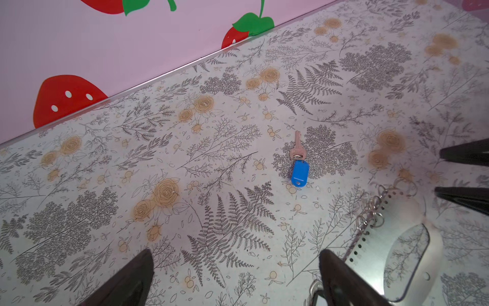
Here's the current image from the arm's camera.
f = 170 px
Counting only the direction the gripper points, the small silvery key is ahead of the jaw tips by 0.190 m.
Measured sideways from the fingers, the position of the small silvery key is 0.101 m to the right.
